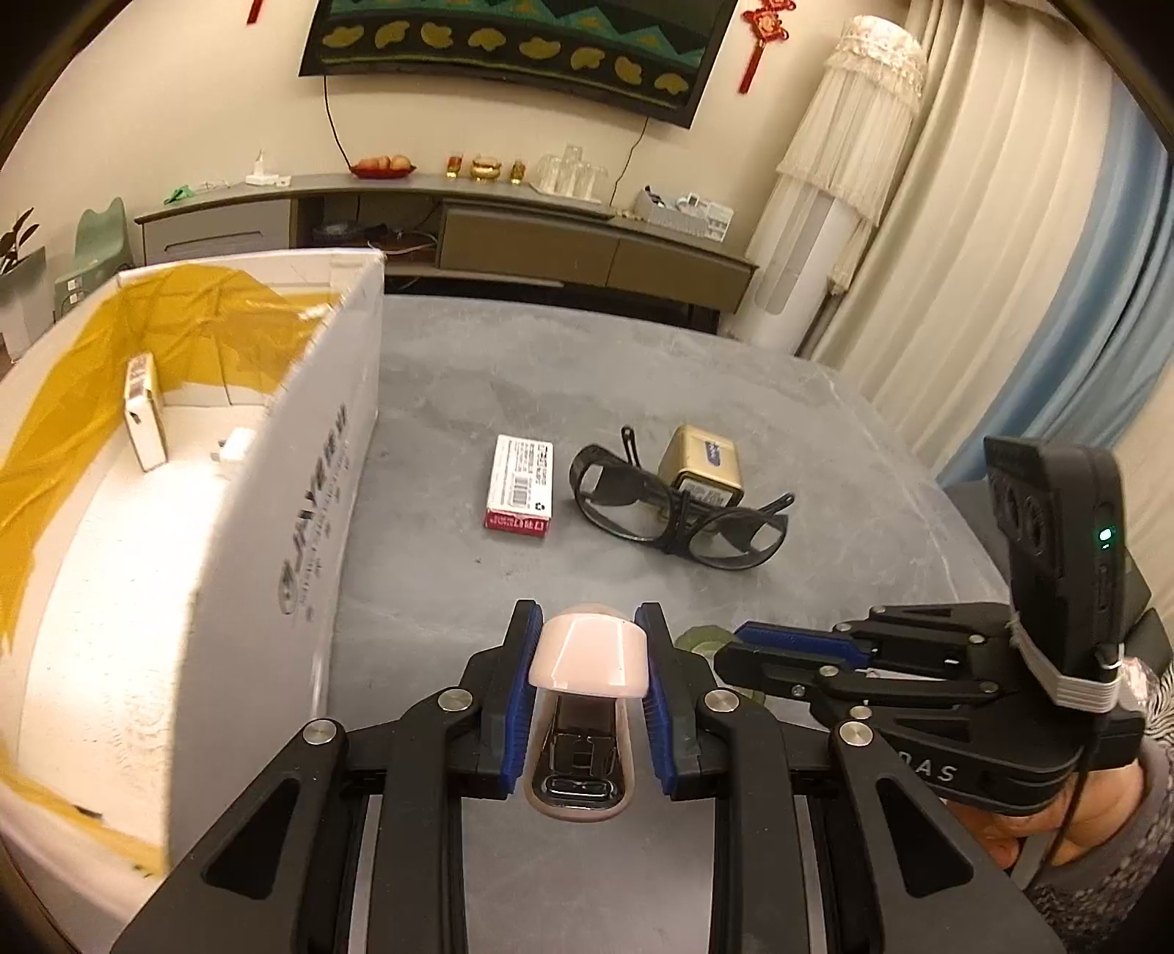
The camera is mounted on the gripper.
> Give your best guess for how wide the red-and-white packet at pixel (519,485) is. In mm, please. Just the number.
37
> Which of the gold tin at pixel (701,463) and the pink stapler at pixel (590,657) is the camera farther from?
gold tin
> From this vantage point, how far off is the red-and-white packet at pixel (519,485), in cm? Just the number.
26.6
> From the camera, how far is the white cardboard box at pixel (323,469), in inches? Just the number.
6.3
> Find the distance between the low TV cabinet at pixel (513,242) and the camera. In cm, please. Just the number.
123.8
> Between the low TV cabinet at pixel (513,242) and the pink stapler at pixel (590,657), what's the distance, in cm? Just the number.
143.8
